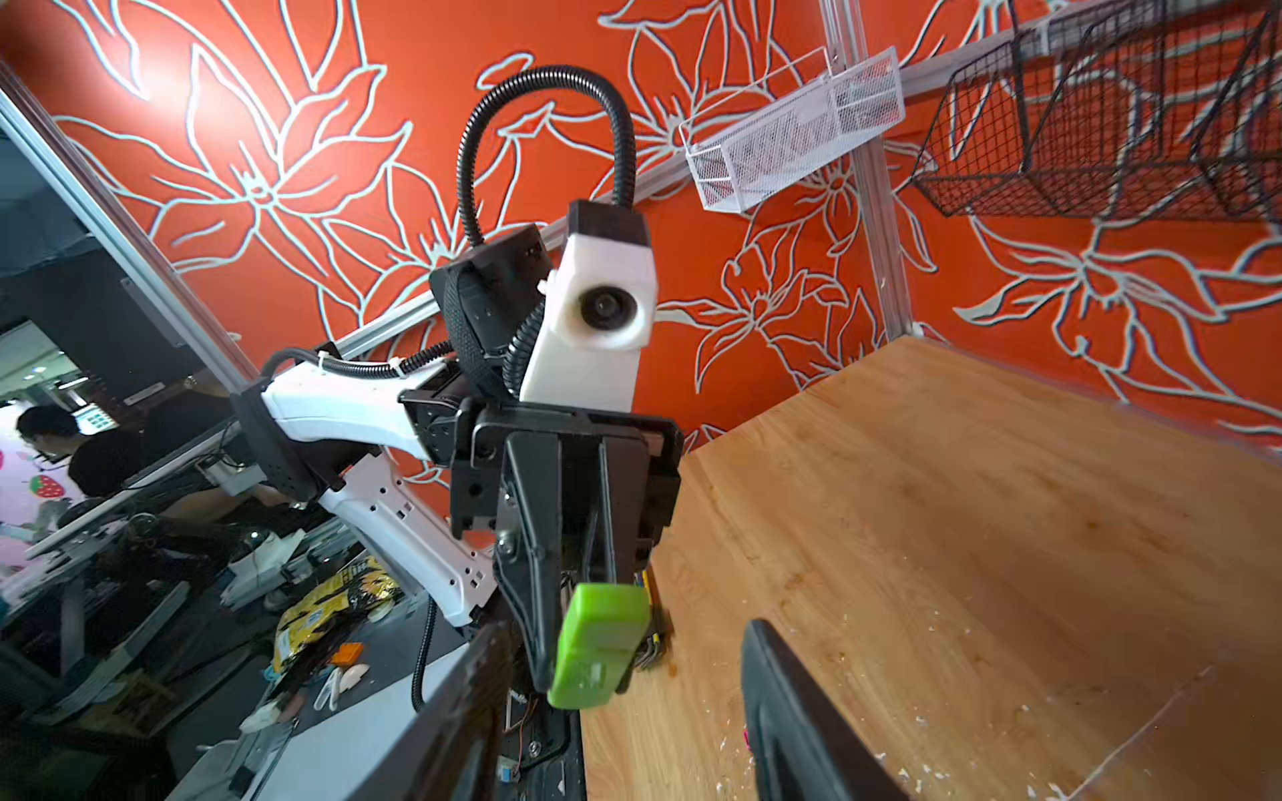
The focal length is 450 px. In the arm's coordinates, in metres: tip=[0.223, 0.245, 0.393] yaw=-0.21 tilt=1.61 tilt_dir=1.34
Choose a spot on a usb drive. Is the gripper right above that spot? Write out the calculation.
Usb drive: at (601, 644)
Going straight down, the gripper lands: below the picture
Gap right in the picture ≈ -0.011 m
Gap up in the picture ≈ 0.010 m
Picture right, in the arm's axes = (cos(yaw), sin(yaw)) = (cos(-0.21), sin(-0.21)) = (0.978, -0.208)
Picture up, in the arm's axes = (-sin(yaw), cos(yaw)) = (0.208, 0.978)
Move = gap right · picture right + gap up · picture up = -0.011 · (0.978, -0.208) + 0.010 · (0.208, 0.978) = (-0.009, 0.012) m
Target = tip + move = (0.223, 0.245) + (-0.009, 0.012) = (0.214, 0.257) m
Distance to move = √((-0.009)² + 0.012²) = 0.015 m
Lined up (within 0.02 m)? 0.015 < 0.02, so yes
